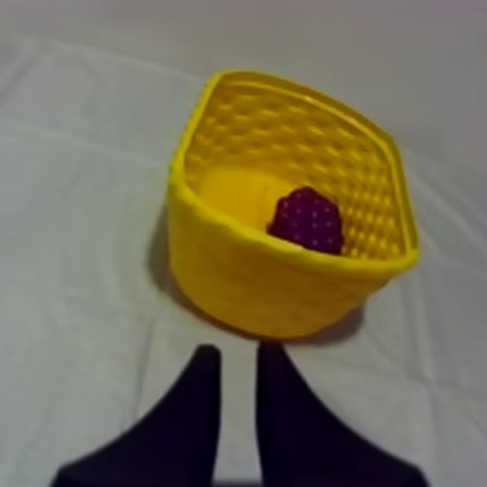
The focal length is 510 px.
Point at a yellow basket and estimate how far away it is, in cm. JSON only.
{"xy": [273, 136], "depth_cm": 47.2}
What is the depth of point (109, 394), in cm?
30.0
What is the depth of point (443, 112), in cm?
62.6
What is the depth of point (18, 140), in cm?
42.5
